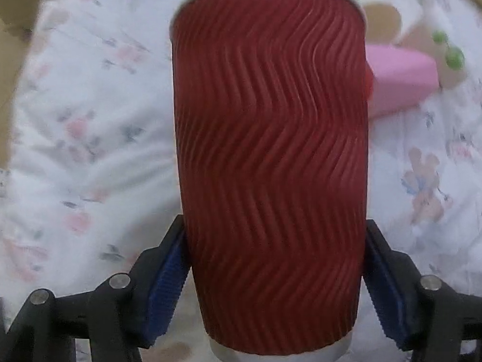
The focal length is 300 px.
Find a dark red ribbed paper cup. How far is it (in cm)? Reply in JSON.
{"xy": [271, 61], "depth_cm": 8.1}
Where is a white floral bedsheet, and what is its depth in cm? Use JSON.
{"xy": [456, 196], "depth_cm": 25.0}
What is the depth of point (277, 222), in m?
0.081
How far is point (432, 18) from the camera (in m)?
0.256
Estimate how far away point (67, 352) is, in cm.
5.4
